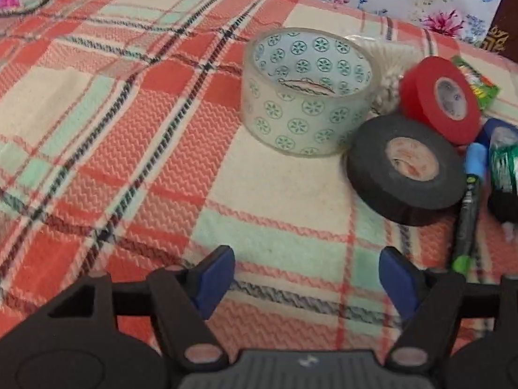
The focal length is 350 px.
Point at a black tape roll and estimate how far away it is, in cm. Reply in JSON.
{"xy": [407, 167], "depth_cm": 19.8}
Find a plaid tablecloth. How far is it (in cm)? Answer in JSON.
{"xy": [81, 132], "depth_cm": 18.5}
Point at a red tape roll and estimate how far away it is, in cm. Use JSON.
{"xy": [439, 99], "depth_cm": 23.5}
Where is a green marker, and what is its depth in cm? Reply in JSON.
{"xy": [468, 217], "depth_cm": 18.7}
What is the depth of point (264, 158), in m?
0.202
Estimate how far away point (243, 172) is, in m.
0.192
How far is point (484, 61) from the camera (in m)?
0.369
